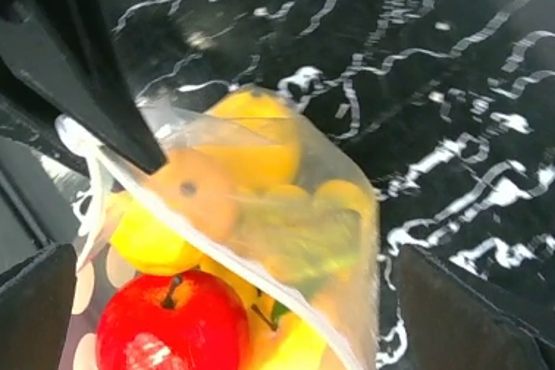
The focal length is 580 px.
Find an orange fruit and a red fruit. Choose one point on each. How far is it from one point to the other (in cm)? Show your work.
Orange fruit: at (198, 188), depth ≈ 21.6 cm
Red fruit: at (172, 347), depth ≈ 27.0 cm
Difference in the image plane ≈ 7.7 cm
Depth difference = 27.0 - 21.6 = 5.4 cm
Distance = sqrt(difference in the image plane^2 + depth difference^2) = sqrt(7.7^2 + 5.4^2) = 9.4 cm
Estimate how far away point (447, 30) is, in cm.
39.4
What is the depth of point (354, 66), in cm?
40.1
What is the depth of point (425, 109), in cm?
39.6
